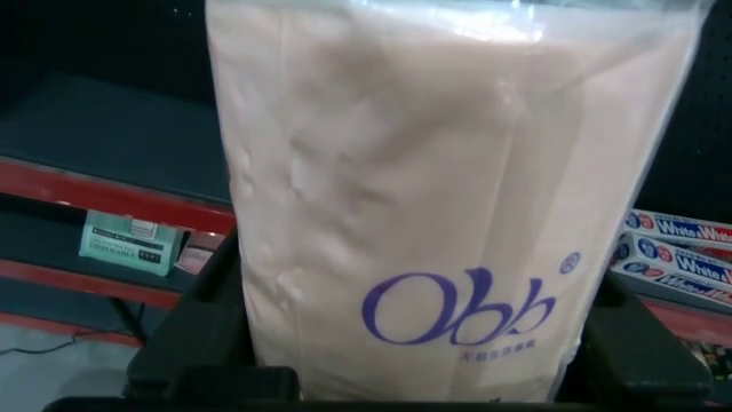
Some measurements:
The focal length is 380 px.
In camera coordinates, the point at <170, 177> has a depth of 42 cm.
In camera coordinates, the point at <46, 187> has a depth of 41 cm.
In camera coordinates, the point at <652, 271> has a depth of 46 cm.
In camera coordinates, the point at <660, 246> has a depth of 46 cm.
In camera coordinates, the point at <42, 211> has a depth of 78 cm.
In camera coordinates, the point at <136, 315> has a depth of 103 cm.
